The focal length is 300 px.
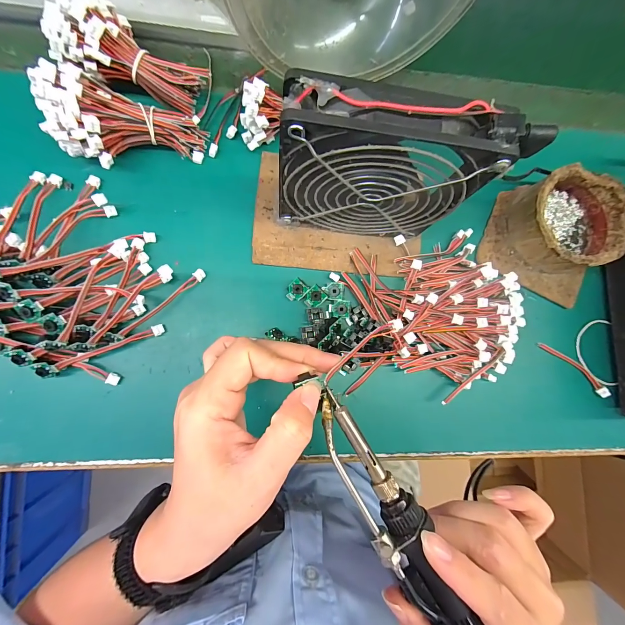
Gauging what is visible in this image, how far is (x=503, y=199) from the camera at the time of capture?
280mm

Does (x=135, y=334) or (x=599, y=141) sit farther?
(x=599, y=141)

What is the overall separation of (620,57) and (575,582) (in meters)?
1.222

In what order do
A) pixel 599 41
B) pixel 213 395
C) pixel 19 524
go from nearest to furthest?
pixel 213 395 → pixel 599 41 → pixel 19 524

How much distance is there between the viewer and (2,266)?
0.633 feet

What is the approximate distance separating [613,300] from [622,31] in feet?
0.962

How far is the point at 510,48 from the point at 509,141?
0.268 meters

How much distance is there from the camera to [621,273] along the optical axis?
26.9 centimetres

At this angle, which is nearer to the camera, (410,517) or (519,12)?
(410,517)

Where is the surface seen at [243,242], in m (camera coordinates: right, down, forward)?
(-0.058, -0.058, 0.251)

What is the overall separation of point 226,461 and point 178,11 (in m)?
0.341

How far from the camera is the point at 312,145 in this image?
15.2 centimetres

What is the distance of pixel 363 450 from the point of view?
159 millimetres

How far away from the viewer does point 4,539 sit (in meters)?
0.608

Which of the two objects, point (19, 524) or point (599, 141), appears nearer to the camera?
point (599, 141)

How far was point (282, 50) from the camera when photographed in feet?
0.748

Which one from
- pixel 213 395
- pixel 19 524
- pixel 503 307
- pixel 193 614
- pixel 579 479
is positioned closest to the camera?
pixel 213 395

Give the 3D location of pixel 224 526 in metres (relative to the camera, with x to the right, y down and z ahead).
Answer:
(-0.041, 0.099, 0.140)

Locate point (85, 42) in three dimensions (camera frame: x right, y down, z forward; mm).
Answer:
(-157, -186, 208)

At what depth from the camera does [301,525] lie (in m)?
0.236

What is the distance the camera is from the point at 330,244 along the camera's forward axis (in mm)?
258

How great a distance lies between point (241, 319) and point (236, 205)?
0.315ft

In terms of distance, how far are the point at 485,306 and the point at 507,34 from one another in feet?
0.950
